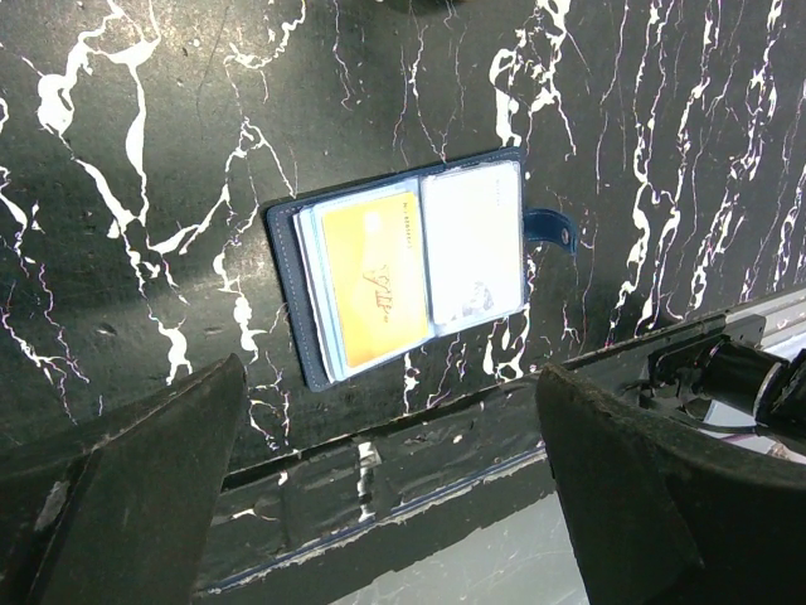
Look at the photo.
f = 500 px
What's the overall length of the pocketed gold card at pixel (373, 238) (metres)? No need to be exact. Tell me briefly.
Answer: I'd guess 0.08 meters.
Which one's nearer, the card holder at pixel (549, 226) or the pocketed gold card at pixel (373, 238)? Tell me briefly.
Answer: That's the pocketed gold card.
